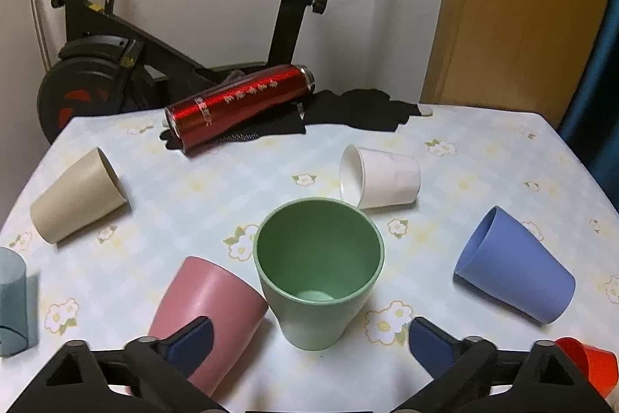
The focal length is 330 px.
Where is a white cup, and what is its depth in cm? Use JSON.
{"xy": [375, 178], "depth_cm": 28.7}
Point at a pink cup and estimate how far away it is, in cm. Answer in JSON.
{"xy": [202, 288], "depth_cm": 19.7}
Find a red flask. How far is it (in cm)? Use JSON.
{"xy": [204, 115], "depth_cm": 34.6}
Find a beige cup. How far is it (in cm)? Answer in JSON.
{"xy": [87, 192], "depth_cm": 26.9}
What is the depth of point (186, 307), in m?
0.193
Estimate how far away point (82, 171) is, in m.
0.265
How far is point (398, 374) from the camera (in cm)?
23.3
